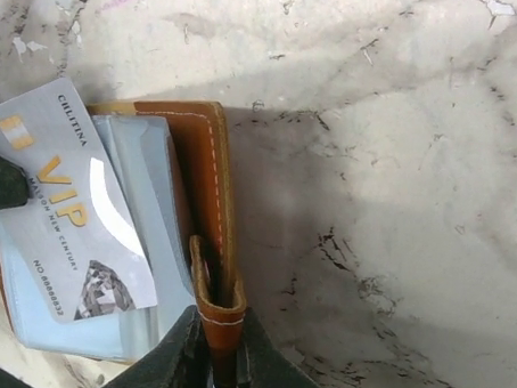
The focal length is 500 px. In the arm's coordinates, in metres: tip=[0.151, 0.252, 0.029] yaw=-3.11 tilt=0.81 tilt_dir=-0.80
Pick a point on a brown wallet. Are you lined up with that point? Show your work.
Brown wallet: at (197, 118)
Spot straight below the gripper: (257, 298)
Gap right in the image ≈ -0.008 m
Gap up in the image ≈ 0.058 m
Image right, in the arm's axes = (cos(yaw), sin(yaw)) = (cos(-3.11), sin(-3.11)) = (-1.000, -0.032)
Image up, in the arm's axes = (-sin(yaw), cos(yaw)) = (0.032, -1.000)
Move = gap right × image right + gap up × image up = -0.008 × (-1.000, -0.032) + 0.058 × (0.032, -1.000) = (0.010, -0.058) m
New position = tip + move = (0.151, 0.252) + (0.010, -0.058) = (0.161, 0.194) m
Length of the move = √(0.010² + (-0.058)²) = 0.059 m
Lined up (within 0.02 m)? 0.059 ≥ 0.02, so no
